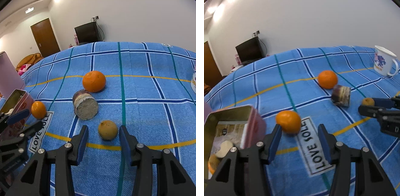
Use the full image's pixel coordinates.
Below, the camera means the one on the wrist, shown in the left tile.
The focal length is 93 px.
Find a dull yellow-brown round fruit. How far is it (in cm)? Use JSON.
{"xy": [107, 130], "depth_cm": 10.9}
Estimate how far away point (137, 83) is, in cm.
17.9
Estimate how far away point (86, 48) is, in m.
0.25
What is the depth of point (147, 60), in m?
0.20
